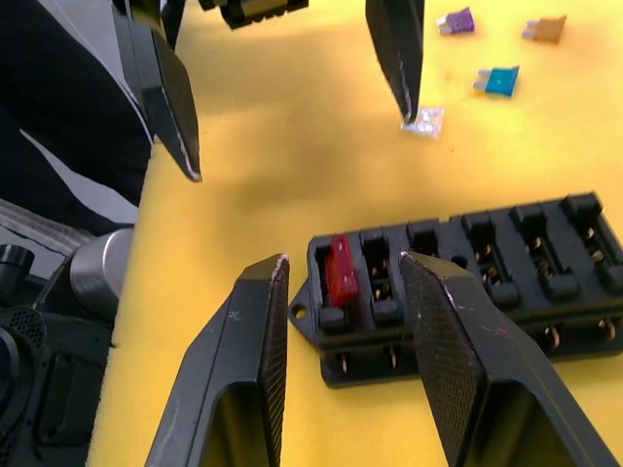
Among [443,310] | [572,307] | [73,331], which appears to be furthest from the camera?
[73,331]

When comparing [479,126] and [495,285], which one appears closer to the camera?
[495,285]

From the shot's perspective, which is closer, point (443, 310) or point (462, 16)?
point (443, 310)

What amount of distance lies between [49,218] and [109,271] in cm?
60.1

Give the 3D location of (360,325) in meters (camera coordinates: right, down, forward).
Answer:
(0.013, 0.027, 0.112)

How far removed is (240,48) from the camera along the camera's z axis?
24.7 cm

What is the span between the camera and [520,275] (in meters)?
0.111

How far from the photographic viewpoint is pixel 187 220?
17.6 centimetres

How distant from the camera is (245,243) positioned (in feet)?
0.534

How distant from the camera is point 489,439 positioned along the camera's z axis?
0.063 m

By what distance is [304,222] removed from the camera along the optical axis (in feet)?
0.537

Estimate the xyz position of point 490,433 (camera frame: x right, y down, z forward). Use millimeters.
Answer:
(29, 34, 63)

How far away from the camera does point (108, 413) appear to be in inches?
5.26

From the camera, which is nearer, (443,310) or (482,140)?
(443,310)

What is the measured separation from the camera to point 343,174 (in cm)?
17.5

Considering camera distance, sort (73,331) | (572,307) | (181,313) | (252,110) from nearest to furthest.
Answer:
(572,307) < (181,313) < (252,110) < (73,331)

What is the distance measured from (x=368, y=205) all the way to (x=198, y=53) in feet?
0.567

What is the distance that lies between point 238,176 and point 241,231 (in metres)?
0.033

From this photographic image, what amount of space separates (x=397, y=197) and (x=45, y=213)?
85.7 centimetres

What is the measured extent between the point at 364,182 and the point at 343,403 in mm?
92

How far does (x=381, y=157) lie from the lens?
0.583 ft

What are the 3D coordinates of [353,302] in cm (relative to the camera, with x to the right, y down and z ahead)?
(1.2, 2.1, 11.4)
